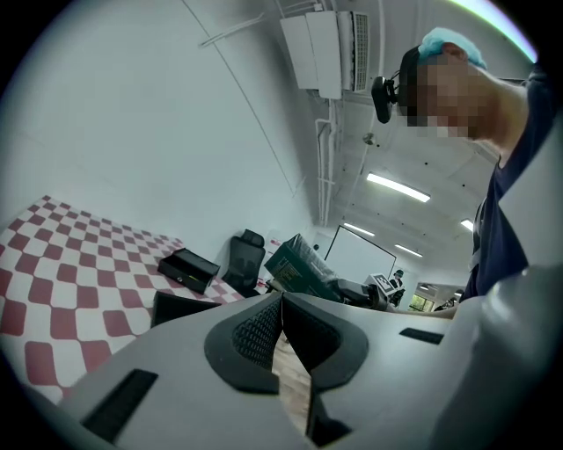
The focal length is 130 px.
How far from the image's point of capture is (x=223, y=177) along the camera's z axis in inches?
44.38

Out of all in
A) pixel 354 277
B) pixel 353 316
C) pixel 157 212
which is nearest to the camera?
pixel 353 316

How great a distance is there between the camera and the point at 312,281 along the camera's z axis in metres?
0.22

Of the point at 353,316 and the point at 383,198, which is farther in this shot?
the point at 383,198

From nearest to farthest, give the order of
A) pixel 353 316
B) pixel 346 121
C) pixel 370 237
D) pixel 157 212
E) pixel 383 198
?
1. pixel 353 316
2. pixel 157 212
3. pixel 346 121
4. pixel 383 198
5. pixel 370 237

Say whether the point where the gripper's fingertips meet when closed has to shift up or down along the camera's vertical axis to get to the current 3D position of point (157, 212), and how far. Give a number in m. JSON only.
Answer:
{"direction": "up", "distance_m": 0.148}

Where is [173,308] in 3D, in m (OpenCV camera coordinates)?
(-0.297, 0.231, 0.272)

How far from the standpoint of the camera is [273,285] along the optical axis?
1480 mm

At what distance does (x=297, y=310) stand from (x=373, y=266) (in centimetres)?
216.2

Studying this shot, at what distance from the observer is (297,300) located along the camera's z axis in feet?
0.29

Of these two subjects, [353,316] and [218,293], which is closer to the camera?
[353,316]

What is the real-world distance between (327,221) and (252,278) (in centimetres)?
390.9

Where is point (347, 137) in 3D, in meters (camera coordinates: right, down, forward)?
(1.359, -1.822, 2.270)

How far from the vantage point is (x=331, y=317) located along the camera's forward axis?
0.208 ft

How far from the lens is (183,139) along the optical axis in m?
0.69

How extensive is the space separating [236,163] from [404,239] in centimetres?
608.7

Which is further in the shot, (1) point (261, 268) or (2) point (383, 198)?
(2) point (383, 198)

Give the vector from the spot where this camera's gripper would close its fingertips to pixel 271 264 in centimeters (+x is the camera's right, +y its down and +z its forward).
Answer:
(-2.8, 2.6, 15.7)

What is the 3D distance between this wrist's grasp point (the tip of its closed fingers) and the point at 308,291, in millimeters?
141

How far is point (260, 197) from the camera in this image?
174.7 cm

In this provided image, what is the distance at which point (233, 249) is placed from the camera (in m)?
1.45

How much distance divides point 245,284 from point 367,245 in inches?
69.05

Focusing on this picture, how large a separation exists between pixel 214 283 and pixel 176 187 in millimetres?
721

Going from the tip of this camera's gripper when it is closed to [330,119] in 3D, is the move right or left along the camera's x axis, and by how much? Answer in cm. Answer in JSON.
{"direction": "right", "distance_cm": 63.0}

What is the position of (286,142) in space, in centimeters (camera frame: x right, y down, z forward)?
(7.9, -120.2, 173.2)

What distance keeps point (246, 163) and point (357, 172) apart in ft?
10.13

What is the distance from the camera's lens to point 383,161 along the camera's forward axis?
225.9 cm
